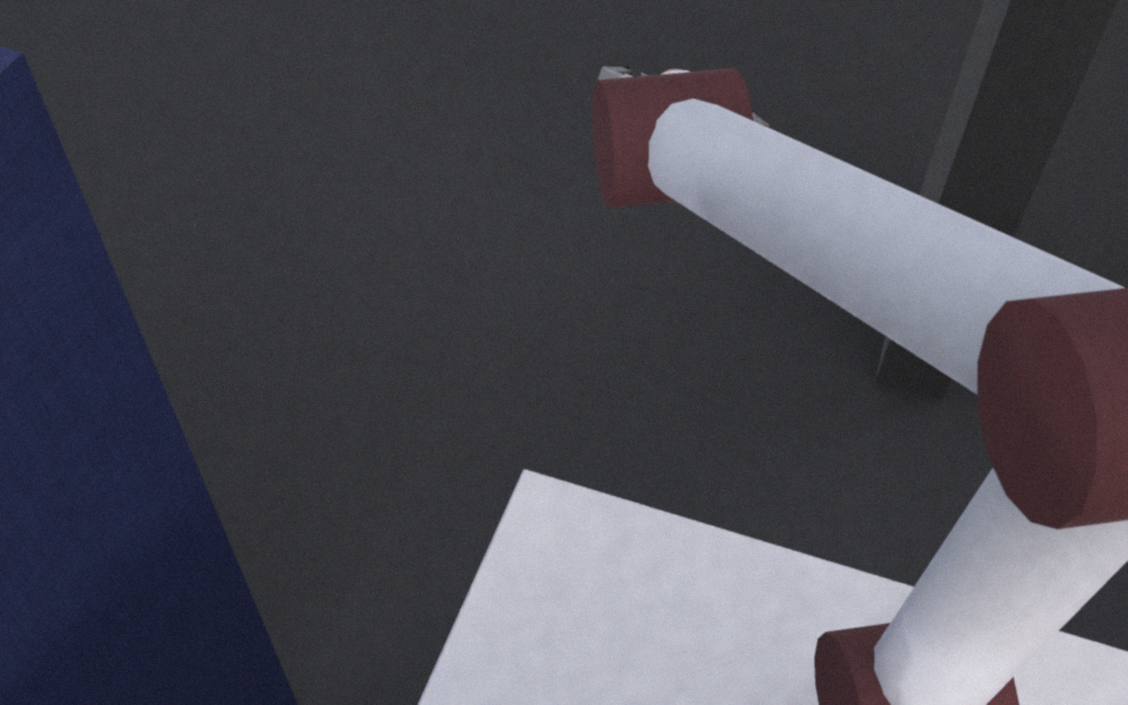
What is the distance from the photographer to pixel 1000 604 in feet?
1.375

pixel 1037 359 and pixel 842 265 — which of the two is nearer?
pixel 1037 359

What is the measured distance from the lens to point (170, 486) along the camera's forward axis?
105.8 cm

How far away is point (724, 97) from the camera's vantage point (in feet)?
1.975

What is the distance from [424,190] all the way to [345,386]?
488mm

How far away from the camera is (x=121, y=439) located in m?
0.959

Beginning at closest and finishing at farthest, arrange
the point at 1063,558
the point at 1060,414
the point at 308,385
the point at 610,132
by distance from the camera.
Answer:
the point at 1060,414, the point at 1063,558, the point at 610,132, the point at 308,385

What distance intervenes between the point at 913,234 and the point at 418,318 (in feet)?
5.357

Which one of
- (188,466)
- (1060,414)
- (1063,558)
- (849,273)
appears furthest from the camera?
(188,466)

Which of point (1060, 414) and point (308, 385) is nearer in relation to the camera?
point (1060, 414)

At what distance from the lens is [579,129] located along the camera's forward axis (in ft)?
7.659

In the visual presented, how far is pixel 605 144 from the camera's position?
2.025 feet

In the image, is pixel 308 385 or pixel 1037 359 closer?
pixel 1037 359

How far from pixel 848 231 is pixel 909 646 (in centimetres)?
18.2

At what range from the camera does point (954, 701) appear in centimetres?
49.3

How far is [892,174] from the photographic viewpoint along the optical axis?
2257 mm

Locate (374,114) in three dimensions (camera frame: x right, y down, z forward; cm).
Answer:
(-39.1, -49.1, 236.0)

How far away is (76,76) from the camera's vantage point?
2.429 meters

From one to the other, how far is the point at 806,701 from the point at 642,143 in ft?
1.307

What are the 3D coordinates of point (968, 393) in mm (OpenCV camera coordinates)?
(676, 68, 1912)

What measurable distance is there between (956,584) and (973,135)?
1.199 m

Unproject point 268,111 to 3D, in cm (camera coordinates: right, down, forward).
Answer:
(-60.9, -49.7, 236.2)

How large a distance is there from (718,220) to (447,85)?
1974mm
